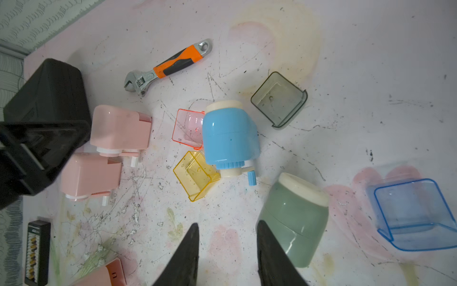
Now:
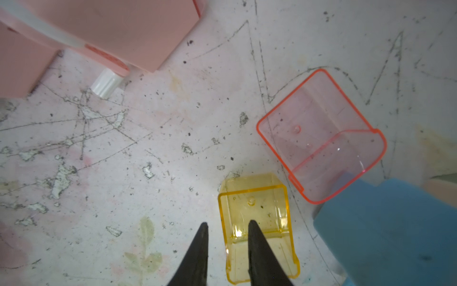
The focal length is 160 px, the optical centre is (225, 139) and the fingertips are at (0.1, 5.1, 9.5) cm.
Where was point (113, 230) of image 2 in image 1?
[160, 223]
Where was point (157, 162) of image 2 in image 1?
[161, 180]
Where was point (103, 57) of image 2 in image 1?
[128, 153]
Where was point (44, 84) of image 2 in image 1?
[121, 179]
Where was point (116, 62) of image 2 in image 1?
[133, 152]
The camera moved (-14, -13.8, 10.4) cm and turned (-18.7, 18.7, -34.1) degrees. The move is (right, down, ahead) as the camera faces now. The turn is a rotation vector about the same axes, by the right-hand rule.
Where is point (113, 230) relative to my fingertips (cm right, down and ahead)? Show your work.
Match in image 1: (160, 223)
Lens distortion: small
Without the rotation = (160, 223) rotated by (18.7, -18.7, 34.1) degrees = (68, 105)
Parallax in y = 105 - 230 = -125 px
Pixels from centre = 105 - 139 = -34 px
Depth = (focal length * move down - pixels from centre * move ahead) / parallax = (160 * (-13.8) - (-34) * 10.4) / (-125) = (-2208 - (-353.6)) / (-125) = -1854.4 / (-125) = 14.8 cm
Right of the camera ≈ -10.4 cm
Down from the camera ≈ 7.8 cm
From the fingertips = (right, down, depth) - fingertips = (-10.4, 7.8, 14.8) - (0.1, 5.1, 9.5) = (-10.5, 2.7, 5.3) cm
Would closing now pinch that exact spot? no
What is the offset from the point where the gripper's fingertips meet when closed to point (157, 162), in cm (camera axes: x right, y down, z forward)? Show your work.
Match in image 1: (161, 180)
Lens distortion: small
Without the rotation = (161, 180) rotated by (18.7, -18.7, 34.1) degrees = (91, 62)
Parallax in y = 62 - 162 = -100 px
Pixels from centre = 62 - 139 = -77 px
Depth = (focal length * move down - pixels from centre * move ahead) / parallax = (160 * (-13.8) - (-77) * 10.4) / (-100) = (-2208 - (-800.8)) / (-100) = -1407.2 / (-100) = 14.1 cm
Right of the camera ≈ -6.1 cm
Down from the camera ≈ 1.9 cm
From the fingertips = (right, down, depth) - fingertips = (-6.1, 1.9, 14.1) - (0.1, 5.1, 9.5) = (-6.2, -3.2, 4.6) cm
Would closing now pinch that exact spot? no
